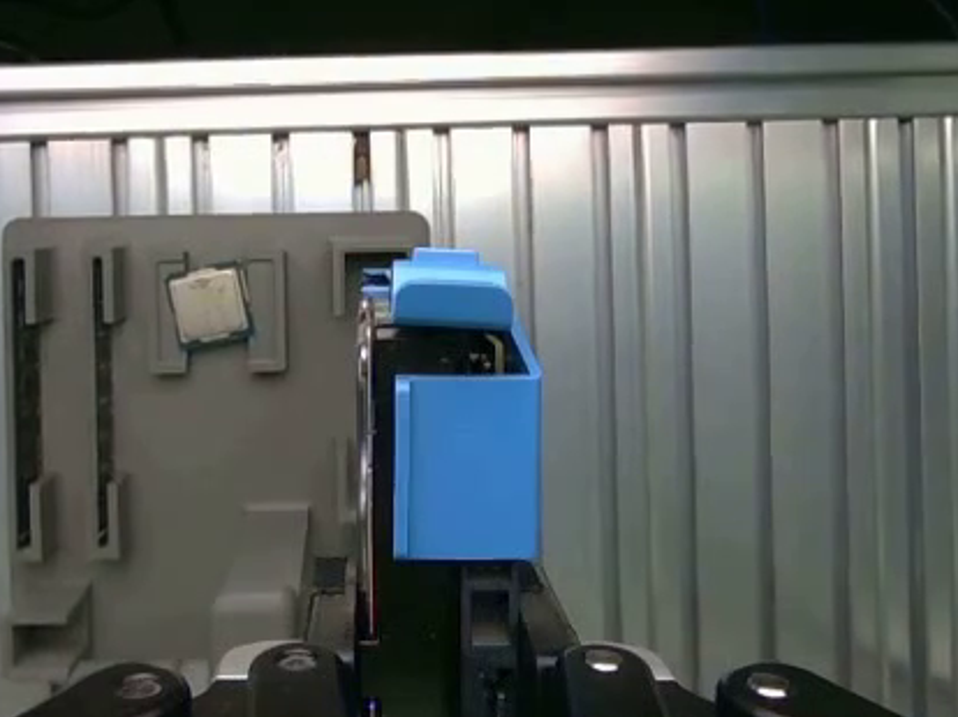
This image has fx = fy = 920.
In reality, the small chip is 34 mm wide.
